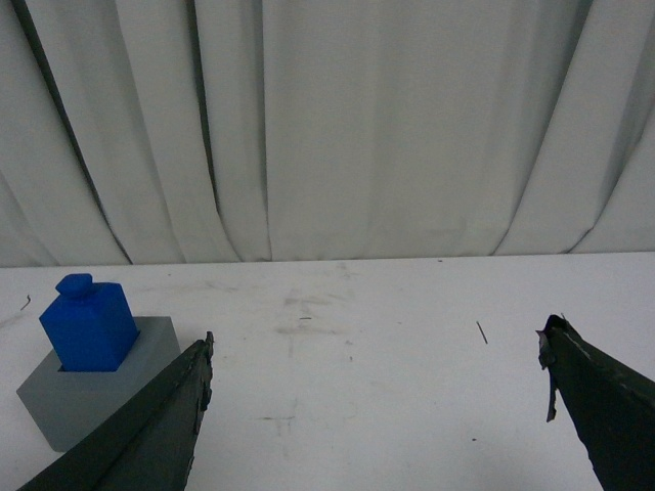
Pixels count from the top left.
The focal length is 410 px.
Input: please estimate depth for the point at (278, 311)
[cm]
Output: Around 51.6cm
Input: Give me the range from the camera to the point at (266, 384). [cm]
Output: Around 41.6cm
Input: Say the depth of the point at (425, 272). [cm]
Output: Around 58.3cm
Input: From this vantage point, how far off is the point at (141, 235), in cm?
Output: Around 57.1cm
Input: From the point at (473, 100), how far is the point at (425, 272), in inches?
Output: Around 9.3in
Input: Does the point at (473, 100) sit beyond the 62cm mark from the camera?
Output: No
